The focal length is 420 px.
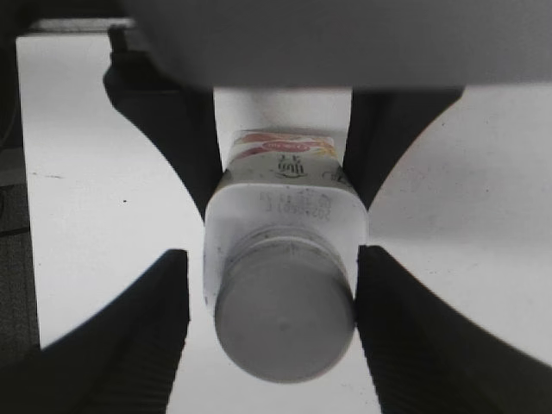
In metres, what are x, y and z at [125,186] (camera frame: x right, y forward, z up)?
(-0.085, 0.238, 0.003)

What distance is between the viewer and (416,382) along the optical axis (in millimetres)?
79

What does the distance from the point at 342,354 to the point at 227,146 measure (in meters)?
0.142

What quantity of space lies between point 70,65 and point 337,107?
0.140 m

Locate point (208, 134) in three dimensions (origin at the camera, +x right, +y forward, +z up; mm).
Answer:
(-23, 140, 19)

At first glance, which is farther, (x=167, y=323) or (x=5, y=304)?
(x=5, y=304)

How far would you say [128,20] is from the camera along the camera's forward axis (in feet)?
0.388

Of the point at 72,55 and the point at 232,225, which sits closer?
the point at 232,225

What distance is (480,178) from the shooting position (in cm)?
23.8

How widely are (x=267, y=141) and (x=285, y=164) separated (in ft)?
0.123

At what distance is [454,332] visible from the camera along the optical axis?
7.8 cm

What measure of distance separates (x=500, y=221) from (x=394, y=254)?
62mm

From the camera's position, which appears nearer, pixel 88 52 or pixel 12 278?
pixel 88 52

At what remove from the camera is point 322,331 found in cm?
11.7

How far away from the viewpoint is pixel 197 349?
0.271m

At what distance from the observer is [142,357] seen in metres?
0.083

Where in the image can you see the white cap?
(285, 319)

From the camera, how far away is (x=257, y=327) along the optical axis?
0.383ft
